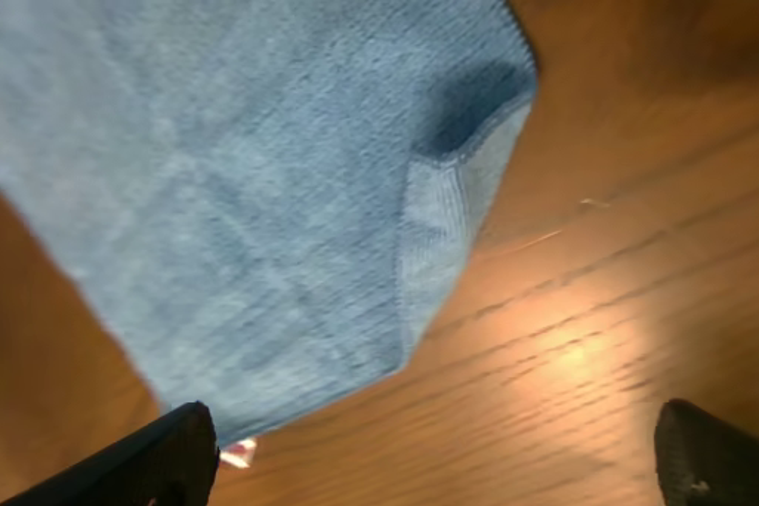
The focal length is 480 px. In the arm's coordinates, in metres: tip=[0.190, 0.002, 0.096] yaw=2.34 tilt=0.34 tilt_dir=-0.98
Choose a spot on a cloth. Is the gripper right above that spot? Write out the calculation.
Cloth: at (243, 150)
Spot straight below the gripper: (520, 258)
Gap right in the picture ≈ -0.129 m
Gap up in the picture ≈ 0.036 m
Picture right, in the arm's axes = (cos(yaw), sin(yaw)) = (cos(2.34), sin(2.34)) = (-0.696, 0.718)
Picture up, in the arm's axes = (-sin(yaw), cos(yaw)) = (-0.718, -0.696)
Move = gap right · picture right + gap up · picture up = -0.129 · (-0.696, 0.718) + 0.036 · (-0.718, -0.696) = (0.064, -0.118) m
Target = tip + move = (0.190, 0.002) + (0.064, -0.118) = (0.254, -0.116) m
Length of the move = √(0.064² + (-0.118)²) = 0.134 m
Lined up (within 0.02 m)? 0.134 ≥ 0.02, so no
